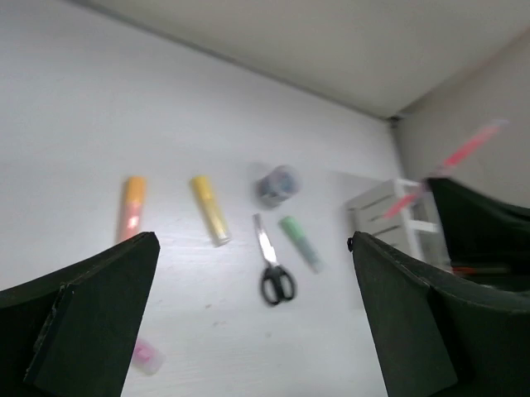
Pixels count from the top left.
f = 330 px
Input: A horizontal scan of the image sees the orange highlighter located at (135, 190) before the black-handled scissors located at (277, 277). At which edge, right or left, does the scan finish?
Output: right
Input: If the photo were cut along a vertical line running between the green highlighter located at (290, 225) and the orange highlighter located at (135, 190), which piece would hold the green highlighter located at (290, 225), the left or right one?
Output: right
Input: To make the yellow highlighter located at (204, 196) bump the green highlighter located at (290, 225) by a sideways shove, should the shove go leftward or rightward, as the camera sees it?
Output: rightward
